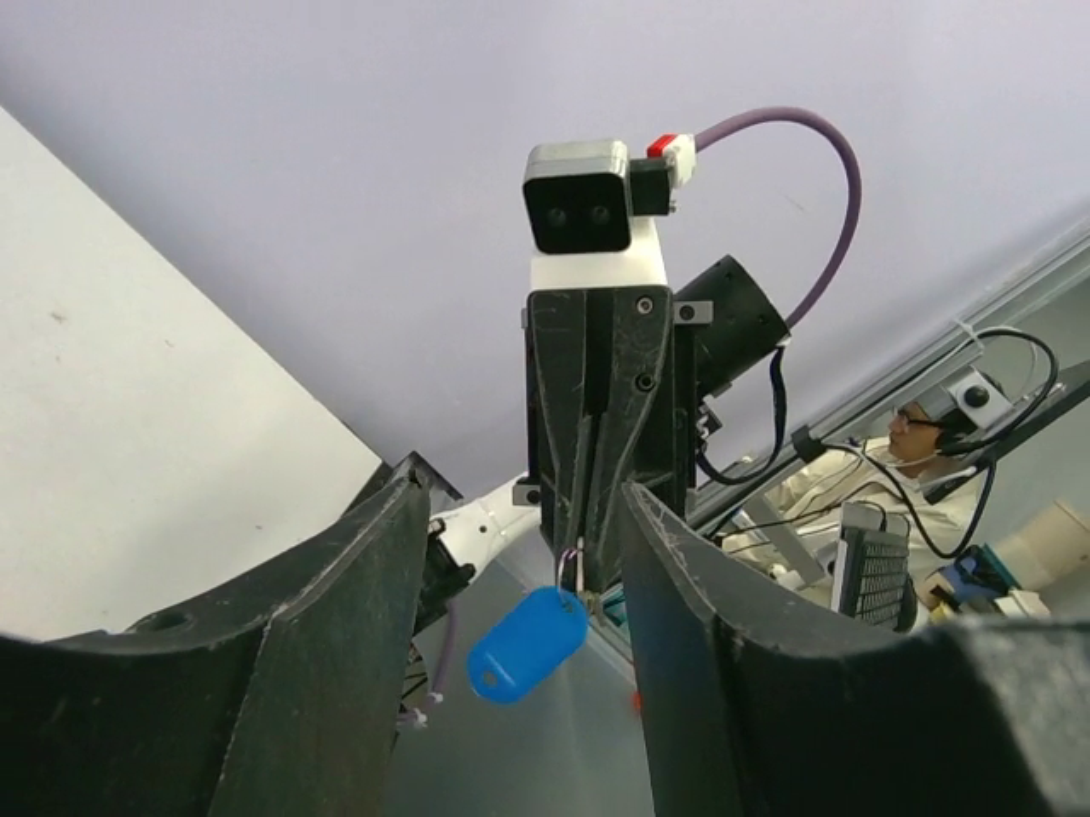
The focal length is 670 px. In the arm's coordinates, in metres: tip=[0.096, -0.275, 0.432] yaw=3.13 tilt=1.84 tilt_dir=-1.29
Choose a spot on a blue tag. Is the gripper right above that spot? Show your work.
Blue tag: pixel (542, 630)
Going straight down, the gripper lands: below the image
Offset right in the image ≈ 0.050 m
Offset up in the image ≈ 0.022 m
Image right, in the arm's axes = (cos(yaw), sin(yaw)) = (cos(3.13), sin(3.13)) = (-1.000, 0.012)
Image up, in the arm's axes = (-sin(yaw), cos(yaw)) = (-0.012, -1.000)
Move = offset right × image right + offset up × image up = 0.050 × (-1.000, 0.012) + 0.022 × (-0.012, -1.000) = (-0.050, -0.021) m
Goal = tip + move = (0.096, -0.275) + (-0.050, -0.021) = (0.046, -0.296) m
Distance to move = √((-0.050)² + (-0.021)²) = 0.054 m
Lined up (within 0.02 m)? 0.054 ≥ 0.02, so no
